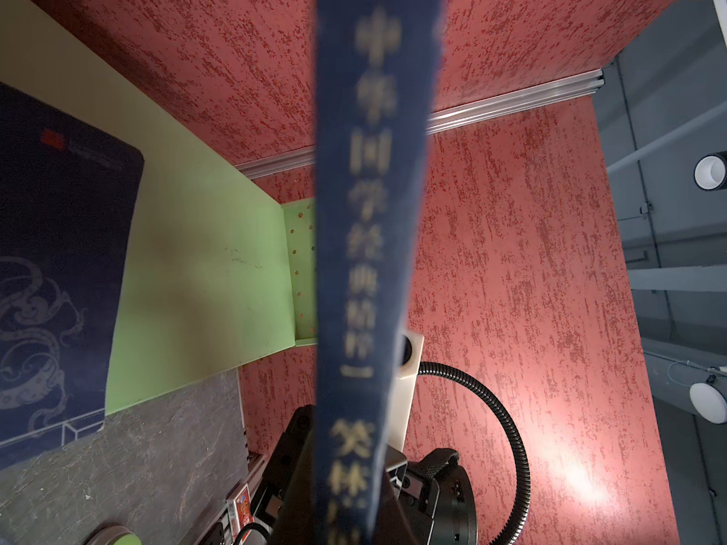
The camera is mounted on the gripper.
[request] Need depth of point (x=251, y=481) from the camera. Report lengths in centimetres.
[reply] About 73.4 centimetres from the camera.
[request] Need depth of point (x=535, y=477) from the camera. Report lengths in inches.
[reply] Looks like 29.2 inches.
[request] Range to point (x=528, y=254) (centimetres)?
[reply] 75.2 centimetres from the camera.
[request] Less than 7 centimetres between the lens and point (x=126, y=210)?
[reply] Nope
